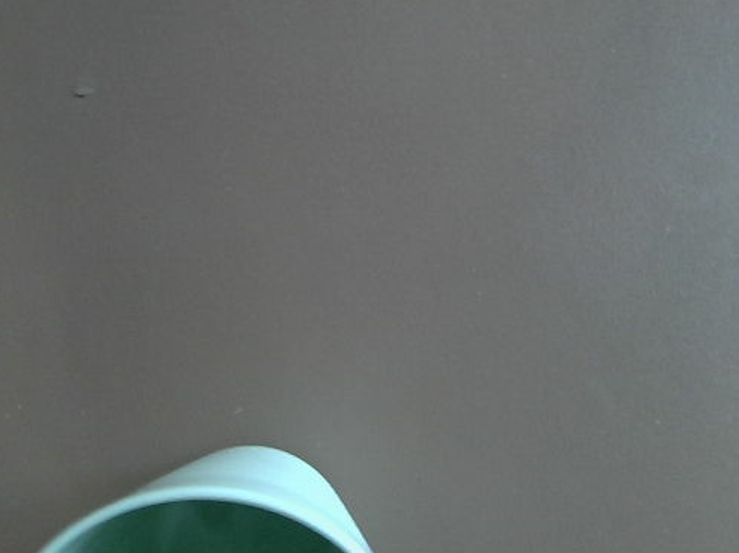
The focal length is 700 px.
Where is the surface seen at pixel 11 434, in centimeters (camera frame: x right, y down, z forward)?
(-10.4, 4.6, 19.9)

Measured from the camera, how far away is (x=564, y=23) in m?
0.214

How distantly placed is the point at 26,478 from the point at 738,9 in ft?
0.839

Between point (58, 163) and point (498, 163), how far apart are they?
0.433 feet

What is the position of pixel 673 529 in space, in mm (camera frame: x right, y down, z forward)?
(88, 74, 210)

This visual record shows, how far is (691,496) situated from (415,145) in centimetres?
13.1

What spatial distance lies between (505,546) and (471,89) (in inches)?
5.32

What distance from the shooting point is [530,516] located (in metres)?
0.208

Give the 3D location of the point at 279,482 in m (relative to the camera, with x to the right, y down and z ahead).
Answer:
(-0.020, 0.047, 0.158)

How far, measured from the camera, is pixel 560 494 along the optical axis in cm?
20.9

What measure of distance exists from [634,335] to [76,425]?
0.545ft

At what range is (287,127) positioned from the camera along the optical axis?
20.7 centimetres

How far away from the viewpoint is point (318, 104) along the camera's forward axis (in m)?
0.208

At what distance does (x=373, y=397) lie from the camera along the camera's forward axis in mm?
206

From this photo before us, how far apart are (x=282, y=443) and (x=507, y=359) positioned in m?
0.071

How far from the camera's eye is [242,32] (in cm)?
20.7

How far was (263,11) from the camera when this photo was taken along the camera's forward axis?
0.683 feet

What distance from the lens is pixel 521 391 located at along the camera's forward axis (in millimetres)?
209
